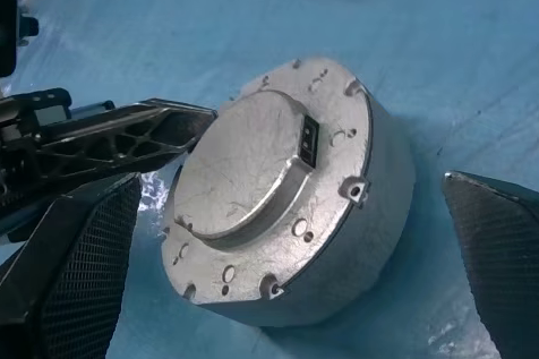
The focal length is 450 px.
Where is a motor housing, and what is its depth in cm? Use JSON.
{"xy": [373, 228], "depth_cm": 12.7}
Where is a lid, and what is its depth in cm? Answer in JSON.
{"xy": [258, 177], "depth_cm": 13.7}
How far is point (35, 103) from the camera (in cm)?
18.9
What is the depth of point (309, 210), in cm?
12.8
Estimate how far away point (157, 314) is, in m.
0.203
